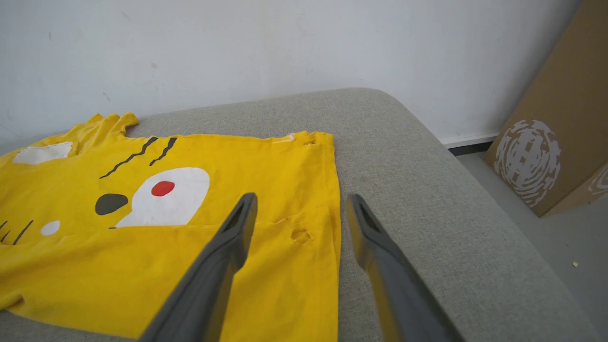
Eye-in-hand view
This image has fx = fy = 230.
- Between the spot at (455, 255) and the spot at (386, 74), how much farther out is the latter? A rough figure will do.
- around 343mm
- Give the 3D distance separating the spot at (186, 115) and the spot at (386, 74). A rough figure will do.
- around 445mm
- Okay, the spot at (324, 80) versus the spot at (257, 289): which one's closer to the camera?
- the spot at (257, 289)
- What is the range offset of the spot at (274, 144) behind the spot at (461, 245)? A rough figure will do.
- around 78mm
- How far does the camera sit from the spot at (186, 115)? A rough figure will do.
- around 391mm
